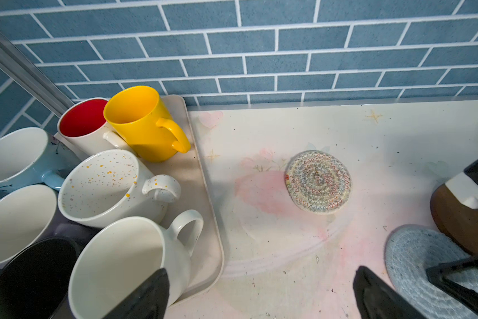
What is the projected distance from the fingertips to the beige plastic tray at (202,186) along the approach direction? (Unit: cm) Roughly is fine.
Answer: 20 cm
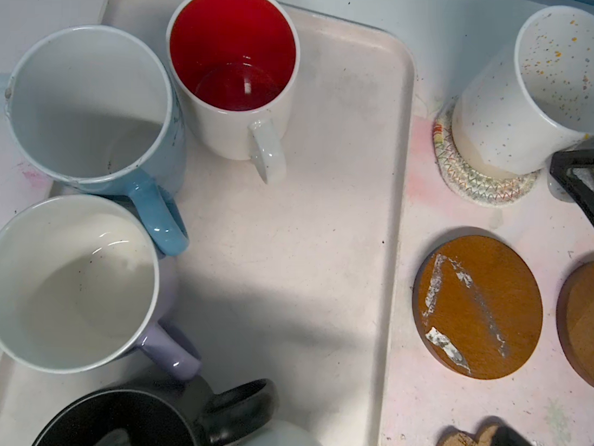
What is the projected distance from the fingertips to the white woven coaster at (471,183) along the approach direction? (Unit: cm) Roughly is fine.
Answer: 24 cm
